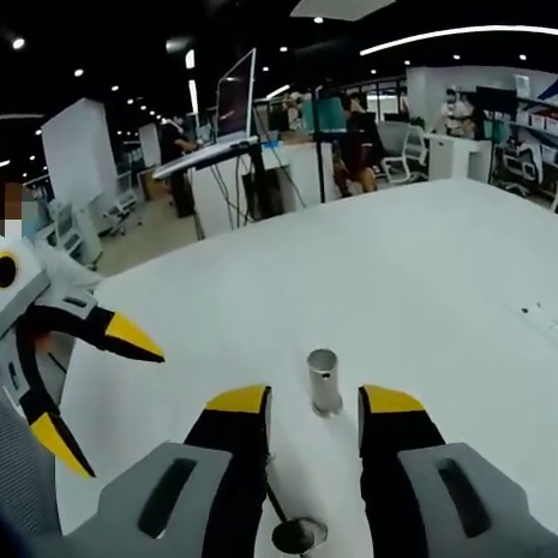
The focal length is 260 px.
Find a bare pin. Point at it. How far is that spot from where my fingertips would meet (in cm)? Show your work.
Where the fingertips would meet: at (308, 392), depth ~ 12.5 cm
Bare pin: at (323, 383), depth ~ 15.7 cm
Ahead = object depth - fingertip depth = 15.7 - 12.5 = 3.2 cm
Right of the fingertips ~ 1.1 cm
Down from the fingertips ~ 0.9 cm
Total distance = sqrt(ahead**2 + right**2 + down**2) = sqrt(3.2**2 + 1.1**2 + 0.9**2) = 3.5 cm
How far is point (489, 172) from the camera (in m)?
2.68
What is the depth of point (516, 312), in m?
0.23
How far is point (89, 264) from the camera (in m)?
2.30
